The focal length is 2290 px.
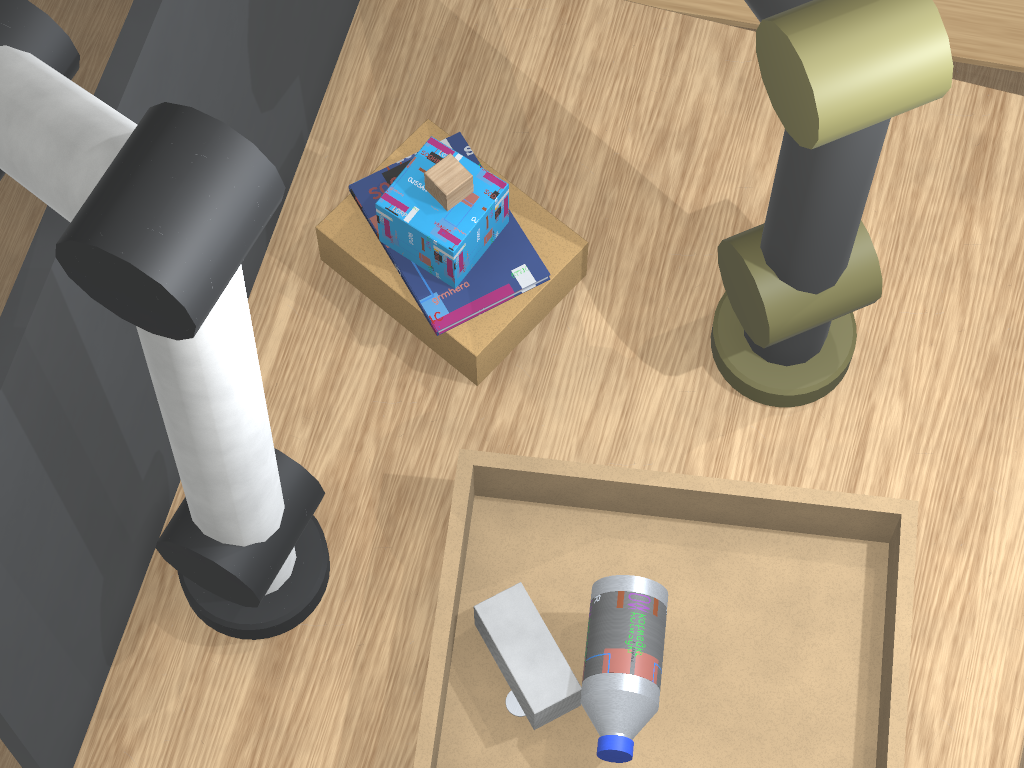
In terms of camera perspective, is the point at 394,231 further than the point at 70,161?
Yes

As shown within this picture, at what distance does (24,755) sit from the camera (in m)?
1.834

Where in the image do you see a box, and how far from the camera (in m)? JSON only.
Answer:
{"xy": [437, 227], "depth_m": 2.009}

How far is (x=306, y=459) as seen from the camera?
207.8 centimetres

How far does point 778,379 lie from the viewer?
6.798 ft

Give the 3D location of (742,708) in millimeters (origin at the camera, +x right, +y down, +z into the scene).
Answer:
(199, 280, 1979)

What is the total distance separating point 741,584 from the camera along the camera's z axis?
202.5 cm

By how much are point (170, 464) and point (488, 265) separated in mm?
336

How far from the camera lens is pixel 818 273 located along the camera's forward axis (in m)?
1.911

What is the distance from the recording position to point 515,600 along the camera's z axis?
77.35 inches

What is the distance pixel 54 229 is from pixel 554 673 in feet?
2.005

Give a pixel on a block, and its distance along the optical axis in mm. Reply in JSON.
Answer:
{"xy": [527, 655], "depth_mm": 1945}

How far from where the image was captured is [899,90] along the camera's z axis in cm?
164.5

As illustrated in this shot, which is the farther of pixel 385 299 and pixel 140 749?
pixel 385 299

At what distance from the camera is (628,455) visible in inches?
81.87

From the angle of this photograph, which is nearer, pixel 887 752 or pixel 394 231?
pixel 887 752

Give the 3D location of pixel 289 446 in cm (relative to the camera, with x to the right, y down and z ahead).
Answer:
(-20.2, 5.7, 208.4)

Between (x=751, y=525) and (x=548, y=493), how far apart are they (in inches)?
7.23

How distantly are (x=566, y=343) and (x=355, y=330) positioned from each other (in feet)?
0.644
